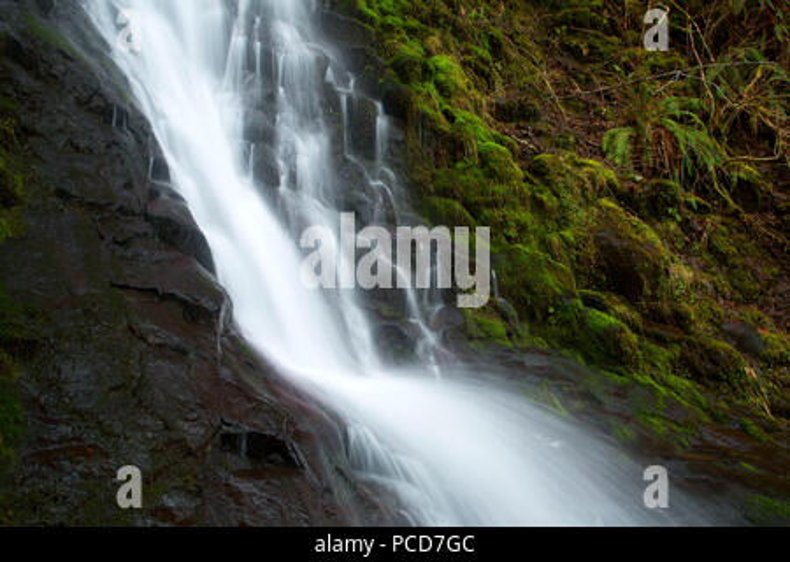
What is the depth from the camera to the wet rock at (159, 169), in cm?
459.4
